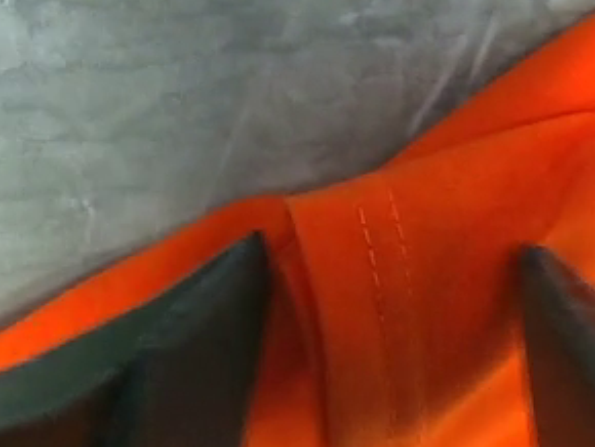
- Order the spot at (259, 189) and the spot at (370, 380) by distance to the camera: which is closest?
- Weighing the spot at (259, 189) against the spot at (370, 380) for camera distance, the nearer is the spot at (370, 380).
- Out of the spot at (263, 199) and the spot at (236, 306), which one is the farther away?
- Measured from the camera, the farther of the spot at (263, 199) and the spot at (236, 306) is the spot at (263, 199).
- Given 30 cm, is the spot at (483, 173) nearer the camera than that? Answer yes or no.
- Yes
- Estimate the camera's range to the spot at (9, 322). Roughly is fine.
- The z-distance from the camera to the spot at (9, 322) is 17 cm.
- i need the depth for the spot at (21, 204)
Roughly is fine.
- The distance between the camera and the spot at (21, 204) comes out to 16 cm.
- What distance separates the spot at (21, 204) from the spot at (263, 199)? Roughly is fine.
- The vector from the spot at (21, 204) to the spot at (263, 199) has a length of 4 cm.
